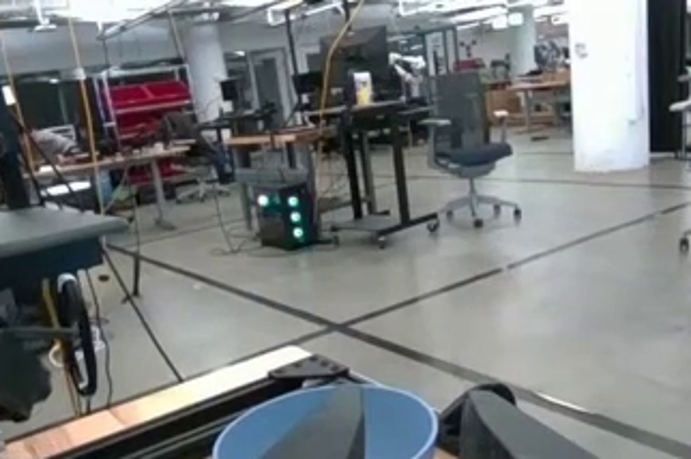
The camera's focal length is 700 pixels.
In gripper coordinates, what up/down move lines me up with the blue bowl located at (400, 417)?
19.7 cm down

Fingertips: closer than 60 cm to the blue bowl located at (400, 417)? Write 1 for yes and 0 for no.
1

